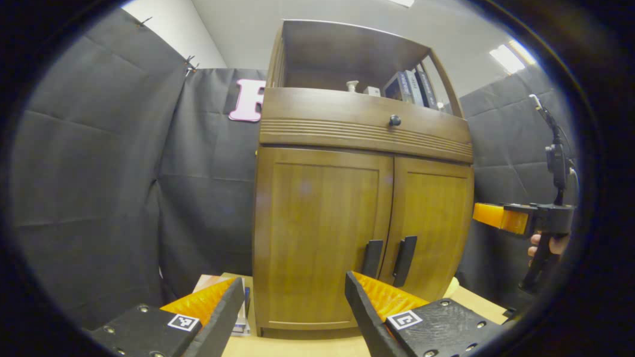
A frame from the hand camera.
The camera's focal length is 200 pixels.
1. Ranking the spot at pixel x=435, y=131 and the spot at pixel x=375, y=286 by distance from the camera, which comes out farther?
the spot at pixel x=435, y=131
2. what depth is the spot at pixel x=379, y=288 at
Give it in metres. A rough figure will do.
0.11 m
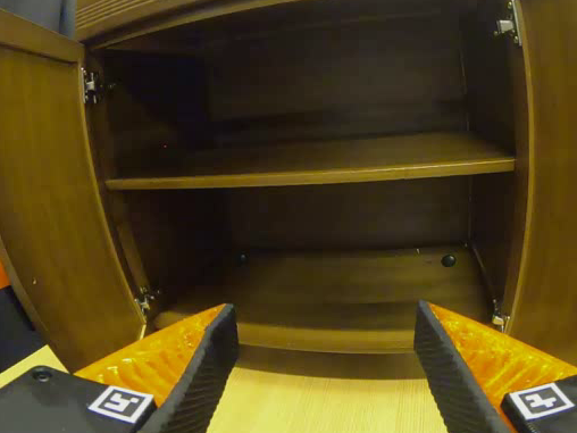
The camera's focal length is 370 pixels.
3. Ranking the spot at pixel x=217, y=176 and the spot at pixel x=407, y=38 by distance from the camera, which comes out farther?
the spot at pixel x=407, y=38
4. what depth is the spot at pixel x=384, y=36 at
Give it in metres. A rough figure will do.
0.61 m
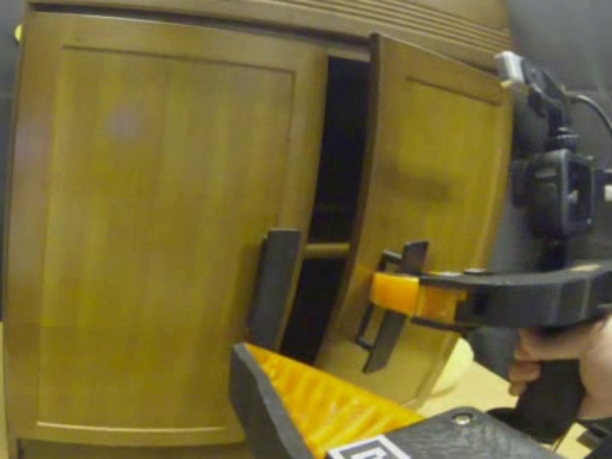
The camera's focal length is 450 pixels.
5. Ranking the spot at pixel x=358, y=269 and the spot at pixel x=7, y=290 by distance from the camera, which comes out farther?
the spot at pixel x=358, y=269
6. what depth is the spot at pixel x=229, y=52 at
Give it in metres. A rough figure will do.
0.30 m
